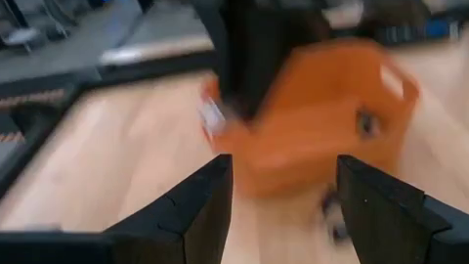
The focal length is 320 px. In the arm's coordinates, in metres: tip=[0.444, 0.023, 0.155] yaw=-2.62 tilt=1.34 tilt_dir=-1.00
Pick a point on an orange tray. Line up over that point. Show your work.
Orange tray: at (308, 123)
Where the gripper would land: below the image
Error right in the image ~ 0.017 m
Error up in the image ~ 0.234 m
Image right, in the arm's axes = (cos(yaw), sin(yaw)) = (cos(-2.62), sin(-2.62)) = (-0.867, -0.498)
Image up, in the arm's axes = (-sin(yaw), cos(yaw)) = (0.498, -0.867)
Move = error right * image right + error up * image up = 0.017 * (-0.867, -0.498) + 0.234 * (0.498, -0.867) = (0.102, -0.211) m
Target = tip + move = (0.444, 0.023) + (0.102, -0.211) = (0.546, -0.188) m
Length of the move = sqrt(0.102**2 + (-0.211)**2) = 0.234 m
Lined up before moving (within 0.02 m)? 0.234 >= 0.02, so no
